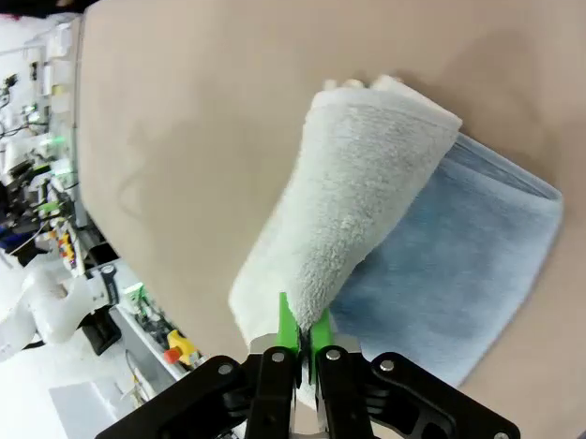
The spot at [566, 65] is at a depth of 13.7 centimeters.
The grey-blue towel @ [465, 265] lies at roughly 19.2 centimeters from the camera.
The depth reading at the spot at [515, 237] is 16.6 centimeters.
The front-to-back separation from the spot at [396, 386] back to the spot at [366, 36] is 13.5 centimeters.
